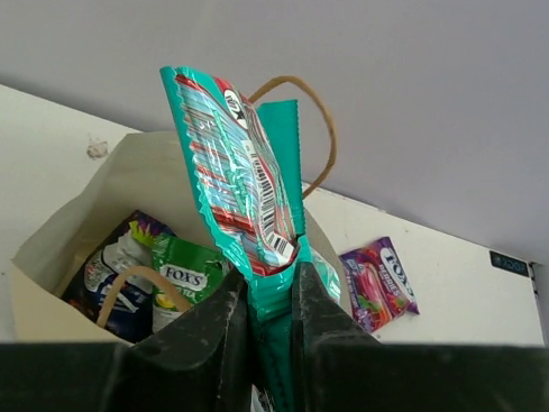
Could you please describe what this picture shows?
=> A dark gripper holds a shiny packet in front of an open paper bag with other packets in it, with one more packet lying on the white surface beside it.
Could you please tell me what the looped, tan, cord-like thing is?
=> A paper bag handle
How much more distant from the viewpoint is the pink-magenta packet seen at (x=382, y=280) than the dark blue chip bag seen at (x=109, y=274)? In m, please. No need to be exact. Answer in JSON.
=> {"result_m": 0.27}
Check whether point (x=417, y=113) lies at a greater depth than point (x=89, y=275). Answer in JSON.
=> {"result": true}
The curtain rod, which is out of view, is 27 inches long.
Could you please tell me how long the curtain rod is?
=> The curtain rod is 27 inches long.
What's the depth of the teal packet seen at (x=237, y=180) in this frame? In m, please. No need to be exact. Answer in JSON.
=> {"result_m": 0.12}
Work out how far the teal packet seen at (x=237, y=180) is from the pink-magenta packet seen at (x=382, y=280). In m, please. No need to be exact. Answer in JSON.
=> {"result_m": 0.57}
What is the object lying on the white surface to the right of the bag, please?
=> A purple and pink packet
